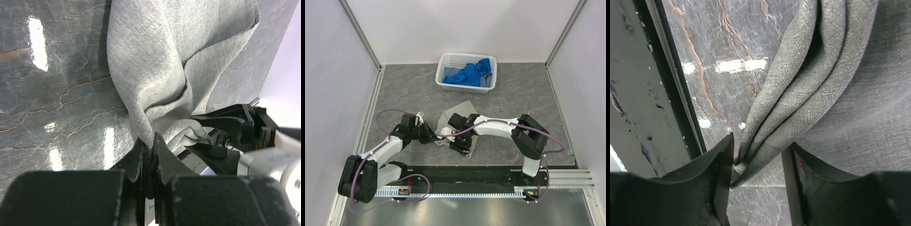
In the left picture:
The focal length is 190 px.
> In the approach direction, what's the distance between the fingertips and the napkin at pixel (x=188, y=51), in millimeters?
around 112 mm
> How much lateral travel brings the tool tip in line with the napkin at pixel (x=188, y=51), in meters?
0.043 m to the right
